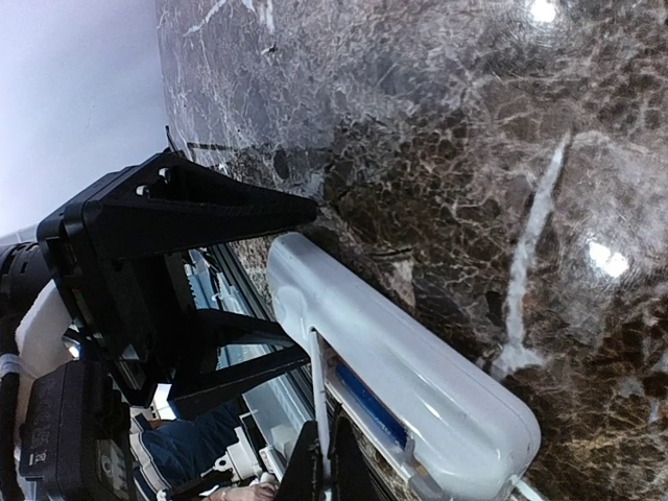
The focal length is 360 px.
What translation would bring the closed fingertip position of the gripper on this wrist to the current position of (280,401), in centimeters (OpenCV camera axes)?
(-4.2, 9.0, 22.3)

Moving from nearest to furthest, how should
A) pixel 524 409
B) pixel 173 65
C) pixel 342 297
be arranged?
pixel 524 409 < pixel 342 297 < pixel 173 65

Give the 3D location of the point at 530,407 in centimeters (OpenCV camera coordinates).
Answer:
(4.8, 3.7, 6.9)

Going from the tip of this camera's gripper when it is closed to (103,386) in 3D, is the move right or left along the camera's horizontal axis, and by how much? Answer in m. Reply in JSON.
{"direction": "left", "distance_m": 0.067}

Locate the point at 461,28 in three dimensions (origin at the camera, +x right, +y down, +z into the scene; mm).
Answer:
(27, -44, 57)

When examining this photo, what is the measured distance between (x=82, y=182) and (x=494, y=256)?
719mm

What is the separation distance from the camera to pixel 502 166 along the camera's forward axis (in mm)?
61

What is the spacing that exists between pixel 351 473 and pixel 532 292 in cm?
5.3

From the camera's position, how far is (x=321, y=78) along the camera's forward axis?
10.7cm

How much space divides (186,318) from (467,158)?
163 millimetres

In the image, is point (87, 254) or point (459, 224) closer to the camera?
point (459, 224)

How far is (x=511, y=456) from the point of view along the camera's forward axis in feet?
0.198

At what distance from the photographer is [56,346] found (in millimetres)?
105

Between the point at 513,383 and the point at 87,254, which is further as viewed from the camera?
the point at 87,254

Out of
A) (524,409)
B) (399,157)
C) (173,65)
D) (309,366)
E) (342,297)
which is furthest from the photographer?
(173,65)

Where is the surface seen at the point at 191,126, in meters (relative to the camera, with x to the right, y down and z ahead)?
(-0.140, -0.131, 0.344)

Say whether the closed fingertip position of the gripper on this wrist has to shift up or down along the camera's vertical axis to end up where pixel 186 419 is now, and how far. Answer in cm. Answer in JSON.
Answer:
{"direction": "down", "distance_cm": 2.9}

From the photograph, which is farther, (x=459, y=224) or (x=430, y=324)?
(x=430, y=324)

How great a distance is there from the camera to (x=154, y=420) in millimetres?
1207

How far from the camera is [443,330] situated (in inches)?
3.61

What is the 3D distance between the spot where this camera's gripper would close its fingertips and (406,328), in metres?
0.038

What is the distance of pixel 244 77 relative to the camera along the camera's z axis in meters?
0.166

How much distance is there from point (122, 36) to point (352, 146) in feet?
1.904

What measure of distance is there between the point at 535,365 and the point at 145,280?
14.8 cm

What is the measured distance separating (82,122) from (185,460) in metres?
1.065

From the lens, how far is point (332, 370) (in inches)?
4.72

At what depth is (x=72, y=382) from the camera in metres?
0.079
